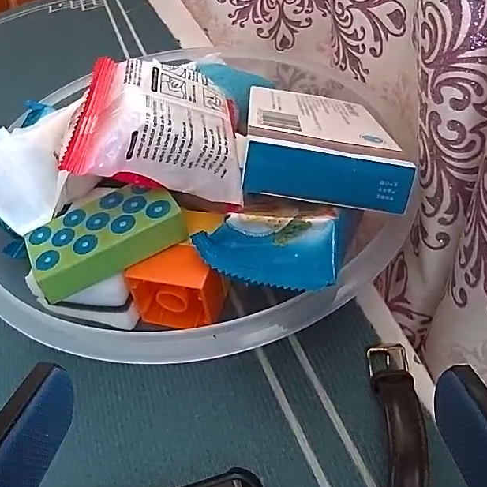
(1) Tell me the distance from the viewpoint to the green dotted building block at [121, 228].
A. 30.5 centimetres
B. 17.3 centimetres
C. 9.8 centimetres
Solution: B
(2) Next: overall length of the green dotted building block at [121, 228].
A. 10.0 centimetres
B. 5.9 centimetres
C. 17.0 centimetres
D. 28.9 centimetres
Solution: B
